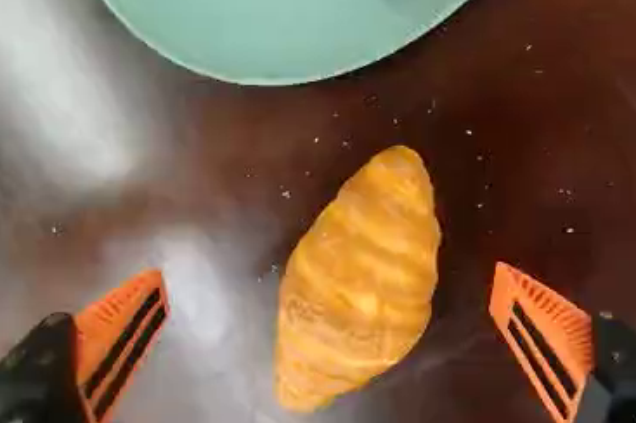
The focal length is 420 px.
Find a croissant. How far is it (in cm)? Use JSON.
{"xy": [357, 285], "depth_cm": 17.0}
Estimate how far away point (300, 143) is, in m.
0.214
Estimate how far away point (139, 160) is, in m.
0.250
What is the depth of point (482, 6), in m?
0.176
